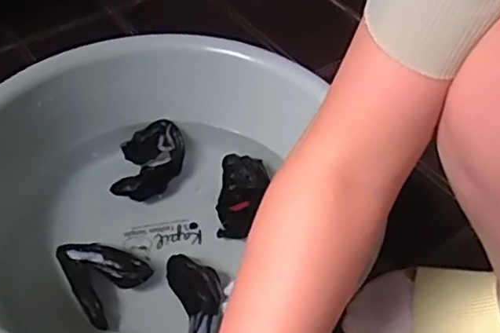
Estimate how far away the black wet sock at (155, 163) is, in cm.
67.1
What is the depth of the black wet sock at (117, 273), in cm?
57.3
